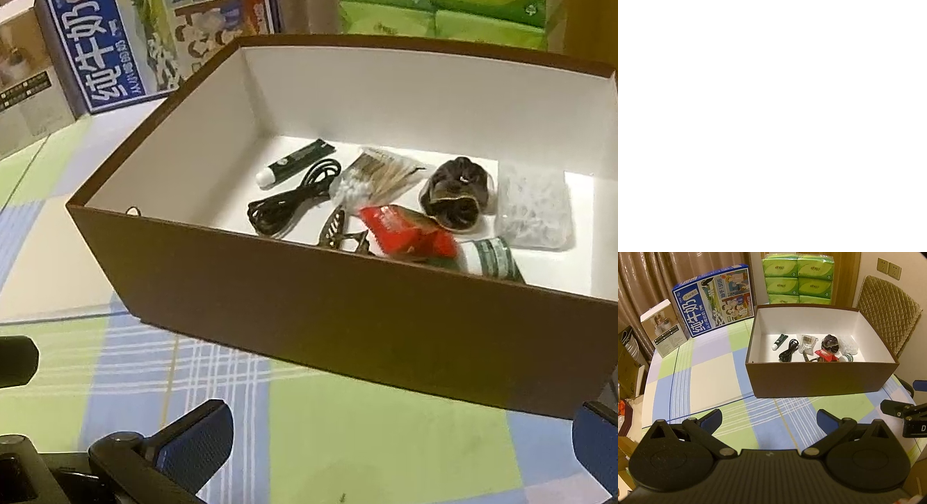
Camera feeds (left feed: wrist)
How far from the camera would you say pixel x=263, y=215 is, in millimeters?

428 millimeters.

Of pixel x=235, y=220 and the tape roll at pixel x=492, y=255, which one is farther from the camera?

Pixel x=235, y=220.

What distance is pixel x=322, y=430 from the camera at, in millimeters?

311 millimeters.

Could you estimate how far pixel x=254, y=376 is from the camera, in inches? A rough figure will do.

14 inches.

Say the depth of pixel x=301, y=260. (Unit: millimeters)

258 millimeters.

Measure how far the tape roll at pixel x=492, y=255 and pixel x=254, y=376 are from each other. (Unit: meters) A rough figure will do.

0.18 meters.

